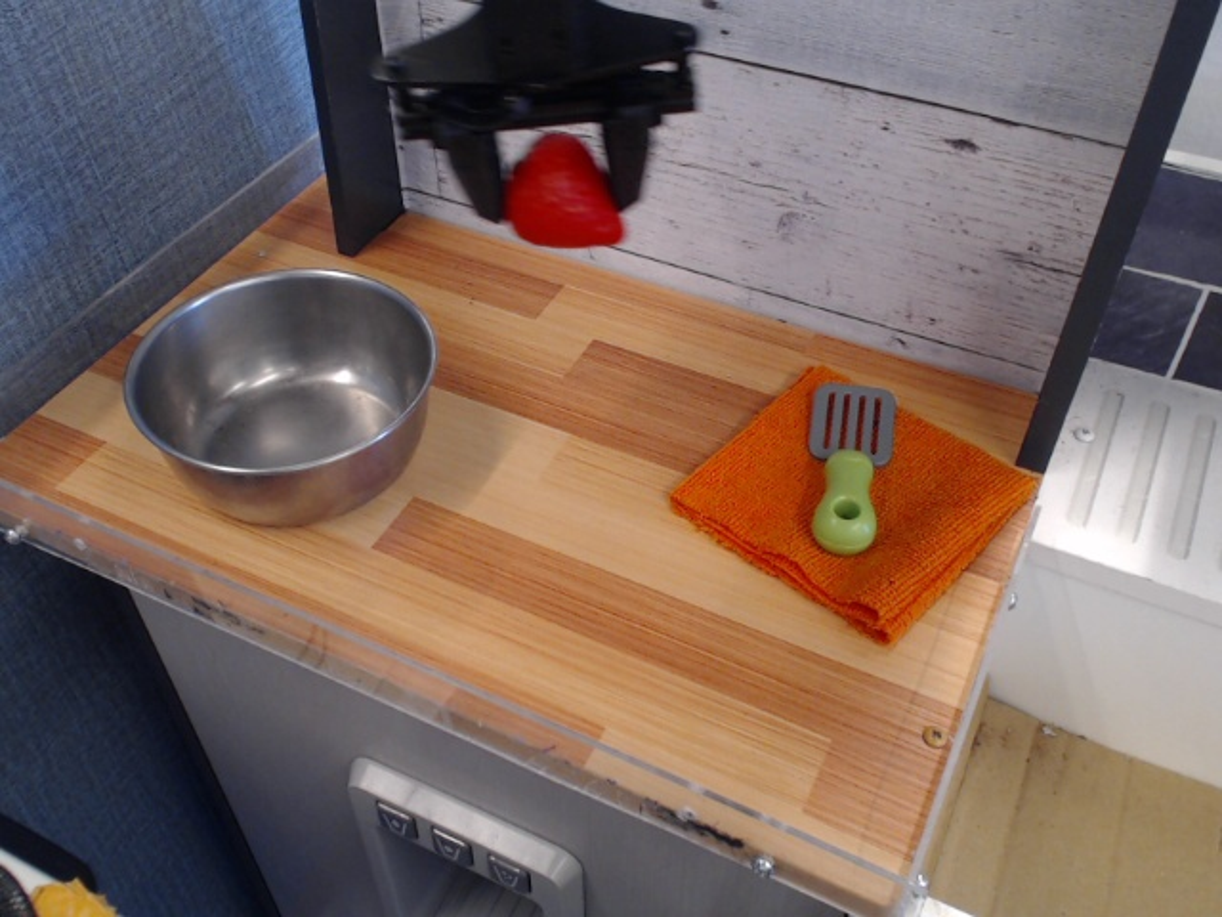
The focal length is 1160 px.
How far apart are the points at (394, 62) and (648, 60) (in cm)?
8.1
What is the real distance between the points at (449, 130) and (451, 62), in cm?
2.1
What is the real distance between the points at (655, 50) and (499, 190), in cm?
8.3
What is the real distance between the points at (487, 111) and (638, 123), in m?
0.050
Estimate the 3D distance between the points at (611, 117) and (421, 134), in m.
0.065
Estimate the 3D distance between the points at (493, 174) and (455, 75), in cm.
4.5
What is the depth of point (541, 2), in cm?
33.8
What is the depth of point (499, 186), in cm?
42.2
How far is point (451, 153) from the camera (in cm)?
38.6
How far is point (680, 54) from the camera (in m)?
0.366
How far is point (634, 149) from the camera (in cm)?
39.1
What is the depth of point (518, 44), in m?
0.351
